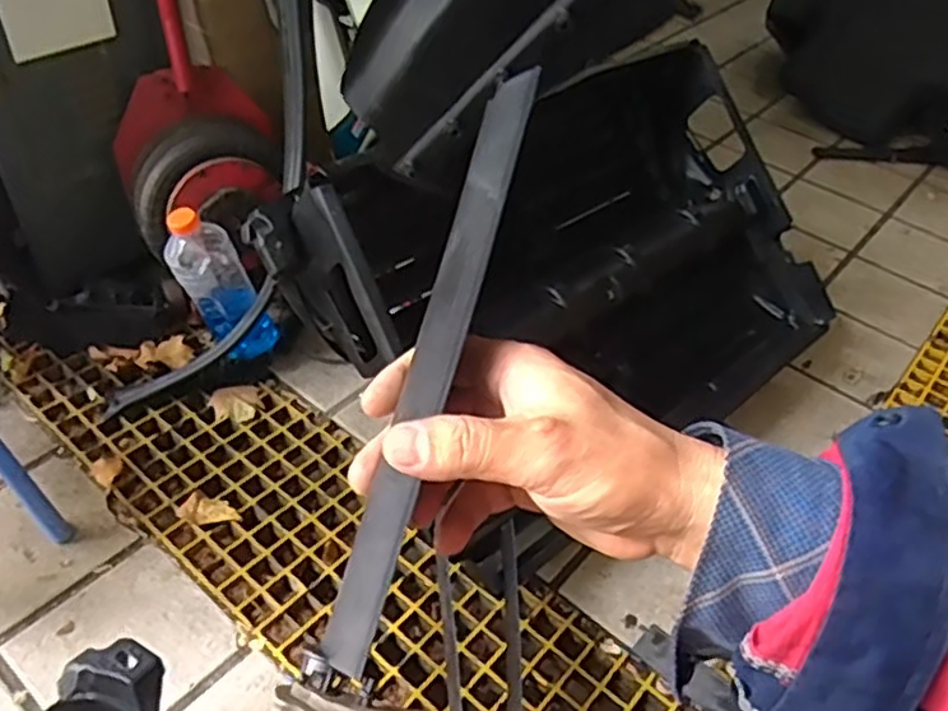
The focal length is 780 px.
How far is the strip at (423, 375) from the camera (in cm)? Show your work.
Endpoints: (523, 73), (339, 670)
Physical size ≈ 27.7 cm
Apparent size = sqrt((523 - 339)^2 + (670 - 73)^2) = 625 px
Depth = focal length * physical size / apparent size = 780 * 27.7 / 625 = 34.6 cm
